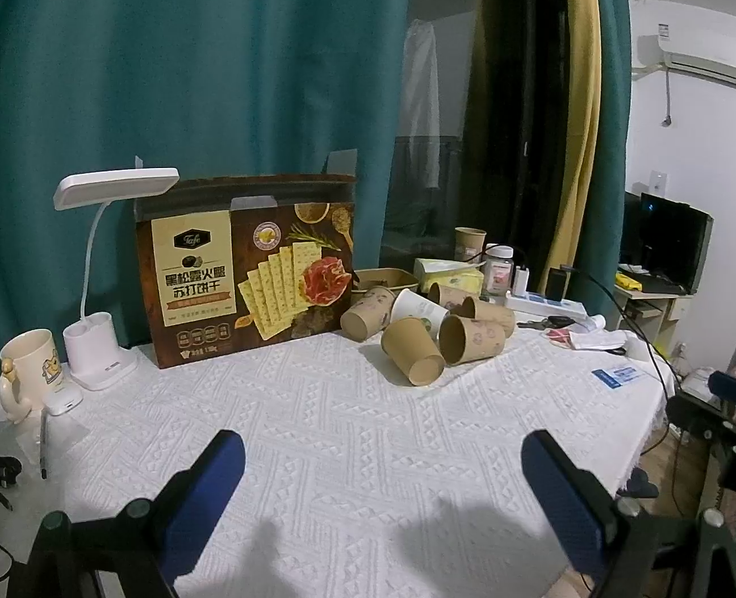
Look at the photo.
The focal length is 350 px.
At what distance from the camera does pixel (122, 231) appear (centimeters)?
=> 45.4
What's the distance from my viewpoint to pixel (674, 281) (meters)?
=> 1.304
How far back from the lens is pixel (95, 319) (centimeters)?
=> 41.3
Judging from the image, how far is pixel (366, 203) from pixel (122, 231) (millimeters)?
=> 438
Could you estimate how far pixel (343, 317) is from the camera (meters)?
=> 0.552
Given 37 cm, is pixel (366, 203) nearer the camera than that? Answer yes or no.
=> no
